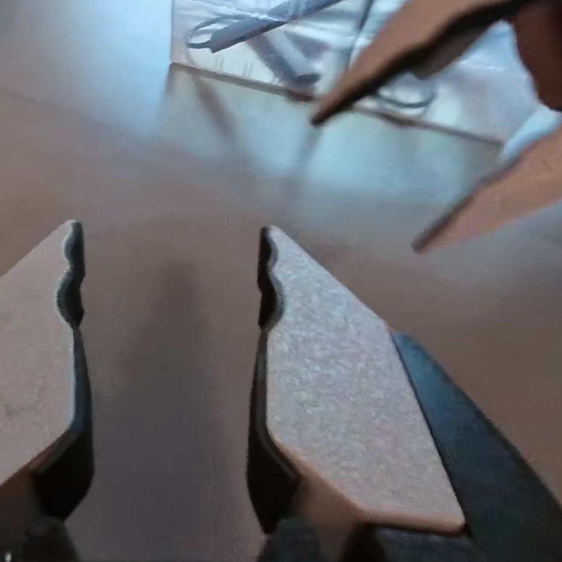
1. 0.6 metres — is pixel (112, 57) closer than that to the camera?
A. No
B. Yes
B
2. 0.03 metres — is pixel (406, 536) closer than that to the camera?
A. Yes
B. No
B
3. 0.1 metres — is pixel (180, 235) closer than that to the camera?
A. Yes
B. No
B
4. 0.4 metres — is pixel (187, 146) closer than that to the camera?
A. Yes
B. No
A
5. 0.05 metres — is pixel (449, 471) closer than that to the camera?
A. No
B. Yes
A
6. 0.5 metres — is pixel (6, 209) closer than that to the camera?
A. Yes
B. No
A
